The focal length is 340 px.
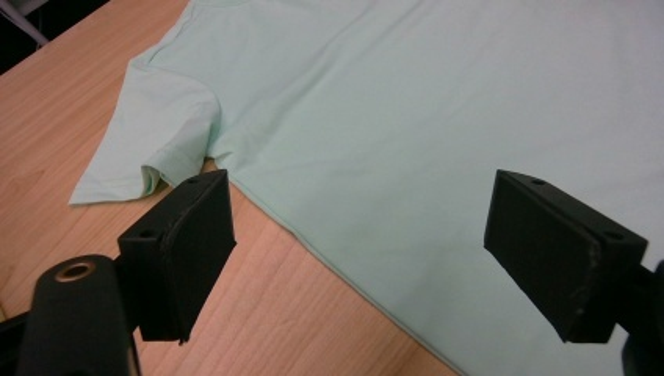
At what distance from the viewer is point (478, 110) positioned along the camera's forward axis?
199mm

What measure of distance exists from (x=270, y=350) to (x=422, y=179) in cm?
11.5

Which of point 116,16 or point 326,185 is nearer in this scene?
point 326,185

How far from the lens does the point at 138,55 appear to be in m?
0.309

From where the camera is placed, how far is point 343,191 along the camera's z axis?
7.52 inches

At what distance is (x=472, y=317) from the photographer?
14.6 cm

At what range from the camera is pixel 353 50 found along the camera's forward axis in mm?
247

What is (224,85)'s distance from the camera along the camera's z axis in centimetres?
26.1

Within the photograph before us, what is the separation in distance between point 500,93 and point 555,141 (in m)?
0.043

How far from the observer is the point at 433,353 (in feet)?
0.467

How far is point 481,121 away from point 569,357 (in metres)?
0.123

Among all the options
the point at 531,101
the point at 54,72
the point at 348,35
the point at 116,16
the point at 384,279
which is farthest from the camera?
the point at 116,16

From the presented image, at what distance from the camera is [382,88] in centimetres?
22.3

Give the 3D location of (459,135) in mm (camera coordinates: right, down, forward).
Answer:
(73, -30, 193)

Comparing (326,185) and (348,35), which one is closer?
(326,185)

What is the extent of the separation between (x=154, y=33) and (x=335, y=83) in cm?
20.9

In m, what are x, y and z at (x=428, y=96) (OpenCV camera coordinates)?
(0.060, -0.058, 0.212)
